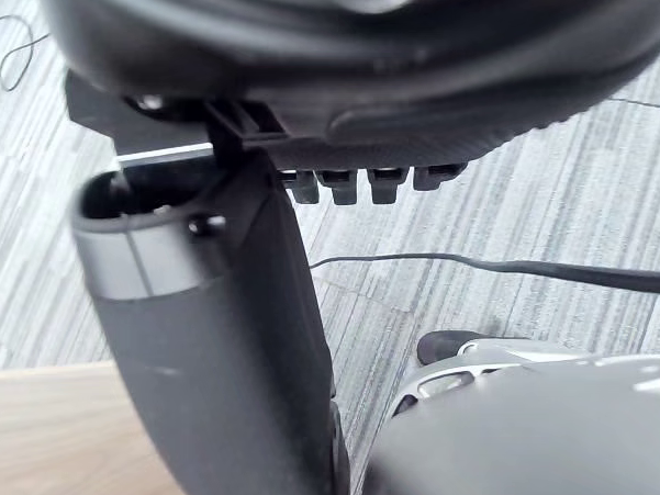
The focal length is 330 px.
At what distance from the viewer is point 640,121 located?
52.9 cm

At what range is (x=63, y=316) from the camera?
0.858m

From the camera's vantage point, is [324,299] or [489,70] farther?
[324,299]

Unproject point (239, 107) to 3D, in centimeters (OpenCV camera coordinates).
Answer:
(-1.4, -2.2, 5.3)

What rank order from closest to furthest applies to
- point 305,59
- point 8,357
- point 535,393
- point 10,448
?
point 305,59
point 535,393
point 10,448
point 8,357

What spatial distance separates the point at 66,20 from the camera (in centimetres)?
4.1

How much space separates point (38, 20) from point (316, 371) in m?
1.662

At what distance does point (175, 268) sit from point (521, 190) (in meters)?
0.641

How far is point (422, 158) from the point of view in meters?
0.078

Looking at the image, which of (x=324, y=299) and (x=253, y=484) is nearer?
(x=253, y=484)

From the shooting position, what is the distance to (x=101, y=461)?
15.16 inches

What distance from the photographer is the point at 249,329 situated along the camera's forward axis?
0.057m

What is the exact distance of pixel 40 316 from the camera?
884 mm

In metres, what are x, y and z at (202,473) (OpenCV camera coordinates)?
(-0.023, 0.042, 0.062)

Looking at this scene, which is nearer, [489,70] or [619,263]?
[489,70]

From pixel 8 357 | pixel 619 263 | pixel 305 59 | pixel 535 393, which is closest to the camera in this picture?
pixel 305 59

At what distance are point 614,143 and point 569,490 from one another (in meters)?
0.665

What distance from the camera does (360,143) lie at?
6.5cm

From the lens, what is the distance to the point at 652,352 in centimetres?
46.4

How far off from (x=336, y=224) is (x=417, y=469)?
0.591 metres

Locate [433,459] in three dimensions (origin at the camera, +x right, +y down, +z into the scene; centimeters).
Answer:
(3.0, 6.2, 9.6)

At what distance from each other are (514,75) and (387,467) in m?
0.104
